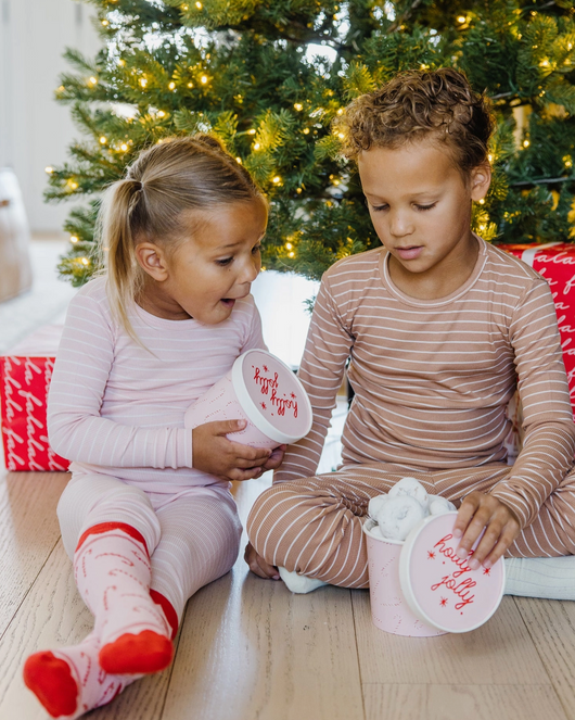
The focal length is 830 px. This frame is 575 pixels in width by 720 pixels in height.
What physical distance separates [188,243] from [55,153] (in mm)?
4407

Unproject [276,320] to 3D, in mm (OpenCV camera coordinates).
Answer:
(-37, -127, 2707)

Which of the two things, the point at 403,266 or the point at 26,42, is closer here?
the point at 403,266

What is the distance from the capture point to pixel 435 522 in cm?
86

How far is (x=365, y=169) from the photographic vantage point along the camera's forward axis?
110 cm

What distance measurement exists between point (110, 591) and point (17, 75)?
483 centimetres

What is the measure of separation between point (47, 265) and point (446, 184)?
125 inches

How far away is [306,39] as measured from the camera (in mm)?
1515

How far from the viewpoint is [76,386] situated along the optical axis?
1.11m

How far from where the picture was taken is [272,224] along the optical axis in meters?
1.47

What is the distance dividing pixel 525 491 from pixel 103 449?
0.53 m

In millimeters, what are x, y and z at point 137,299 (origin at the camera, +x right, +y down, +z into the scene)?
(-210, -85, 1165)

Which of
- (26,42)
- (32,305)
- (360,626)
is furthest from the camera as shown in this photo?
(26,42)

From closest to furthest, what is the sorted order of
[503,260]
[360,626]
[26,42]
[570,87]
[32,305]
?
[360,626]
[503,260]
[570,87]
[32,305]
[26,42]

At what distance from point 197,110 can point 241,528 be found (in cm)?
77

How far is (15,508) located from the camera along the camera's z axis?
136cm

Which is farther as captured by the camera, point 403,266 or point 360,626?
point 403,266

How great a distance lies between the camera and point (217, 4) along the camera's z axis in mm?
1338

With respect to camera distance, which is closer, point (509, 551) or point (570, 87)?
point (509, 551)

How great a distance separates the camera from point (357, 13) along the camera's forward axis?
1467 millimetres

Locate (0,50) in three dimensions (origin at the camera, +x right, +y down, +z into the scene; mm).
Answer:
(-1693, -1824, 4920)

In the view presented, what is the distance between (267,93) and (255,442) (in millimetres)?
737

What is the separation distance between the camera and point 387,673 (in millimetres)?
877
